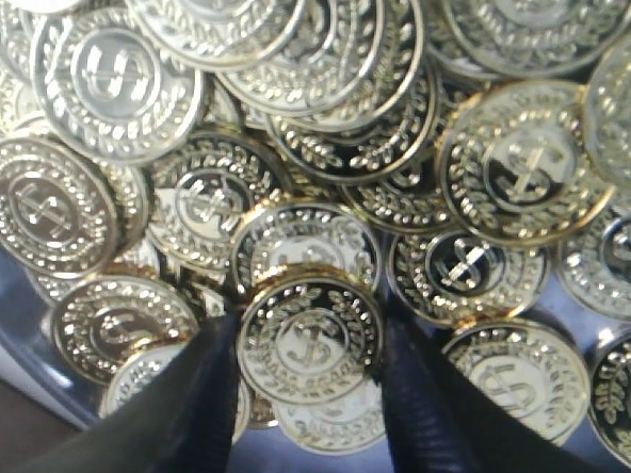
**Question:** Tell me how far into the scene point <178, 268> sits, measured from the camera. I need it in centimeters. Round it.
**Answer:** Around 12 centimeters.

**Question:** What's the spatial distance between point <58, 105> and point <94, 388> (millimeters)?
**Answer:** My estimate is 70 millimeters.

